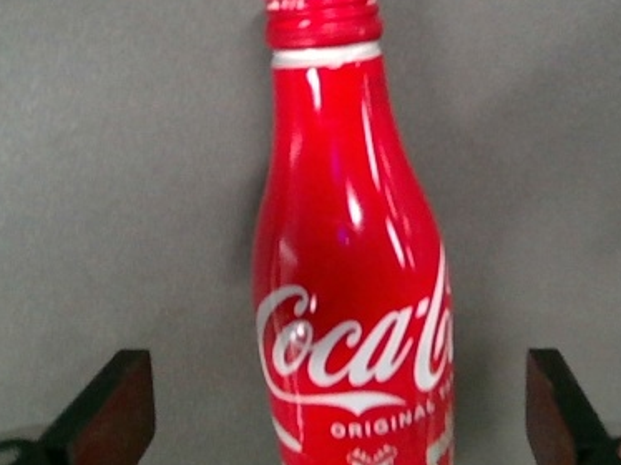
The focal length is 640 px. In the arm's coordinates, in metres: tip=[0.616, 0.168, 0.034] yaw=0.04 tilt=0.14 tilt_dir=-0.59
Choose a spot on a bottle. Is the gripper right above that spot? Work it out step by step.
Bottle: pixel (352, 283)
Going straight down, the gripper lands at: (332, 361)
Offset right in the picture ≈ 0.005 m
Offset up in the picture ≈ 0.022 m
Picture right, in the arm's axes = (cos(yaw), sin(yaw)) = (cos(0.04), sin(0.04)) = (0.999, 0.040)
Picture up, in the arm's axes = (-sin(yaw), cos(yaw)) = (-0.040, 0.999)
Move = offset right × picture right + offset up × picture up = 0.005 × (0.999, 0.040) + 0.022 × (-0.040, 0.999) = (0.004, 0.022) m
New position = tip + move = (0.616, 0.168) + (0.004, 0.022) = (0.620, 0.190) m
Length of the move = √(0.004² + 0.022²) = 0.022 m
Lined up (within 0.02 m)? 0.022 ≥ 0.02, so no
